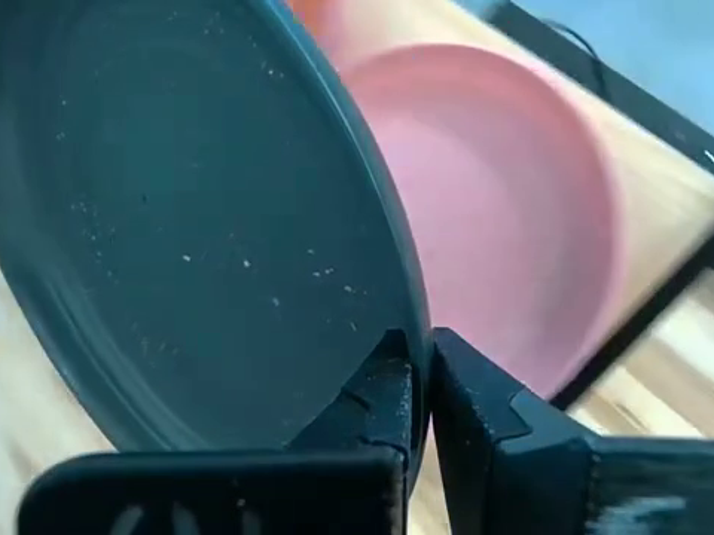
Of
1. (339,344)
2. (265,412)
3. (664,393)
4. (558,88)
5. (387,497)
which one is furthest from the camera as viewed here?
(664,393)

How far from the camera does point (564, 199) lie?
238 millimetres

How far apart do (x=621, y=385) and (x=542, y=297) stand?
0.575 feet

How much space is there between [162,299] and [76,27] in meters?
0.089

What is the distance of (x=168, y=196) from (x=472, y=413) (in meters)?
0.125

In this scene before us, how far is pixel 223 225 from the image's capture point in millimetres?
145

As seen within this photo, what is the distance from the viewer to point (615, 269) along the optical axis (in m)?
0.223

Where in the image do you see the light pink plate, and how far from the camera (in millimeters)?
(513, 223), 246 millimeters

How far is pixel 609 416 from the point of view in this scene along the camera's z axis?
354mm

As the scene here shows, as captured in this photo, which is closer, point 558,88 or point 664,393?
point 558,88

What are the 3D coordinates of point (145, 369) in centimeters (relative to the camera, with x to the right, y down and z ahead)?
(-8.1, 3.9, 18.7)

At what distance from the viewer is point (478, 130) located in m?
0.256

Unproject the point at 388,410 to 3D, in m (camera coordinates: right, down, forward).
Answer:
(0.005, 0.020, 0.067)

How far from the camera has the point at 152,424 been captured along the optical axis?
0.603ft

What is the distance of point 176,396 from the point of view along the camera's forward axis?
0.180m

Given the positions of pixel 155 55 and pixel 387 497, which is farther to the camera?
pixel 155 55

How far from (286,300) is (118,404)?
99mm

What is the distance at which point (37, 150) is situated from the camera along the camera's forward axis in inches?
7.06
